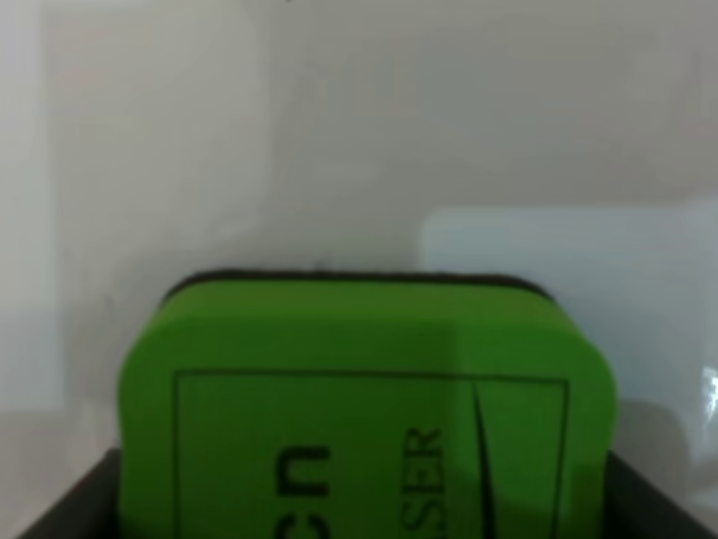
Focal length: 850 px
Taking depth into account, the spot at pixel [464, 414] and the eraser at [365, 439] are 1.1 cm apart.
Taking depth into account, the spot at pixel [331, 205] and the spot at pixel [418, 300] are 2.0 cm apart.
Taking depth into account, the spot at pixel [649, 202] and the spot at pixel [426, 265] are 2.9 cm apart.
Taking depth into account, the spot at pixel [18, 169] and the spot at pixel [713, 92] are 8.6 cm apart.
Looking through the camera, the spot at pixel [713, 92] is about 10.3 cm away.
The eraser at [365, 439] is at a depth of 9.3 cm.
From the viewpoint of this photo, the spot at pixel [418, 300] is 9.6 cm away.
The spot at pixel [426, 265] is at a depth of 11.1 cm.
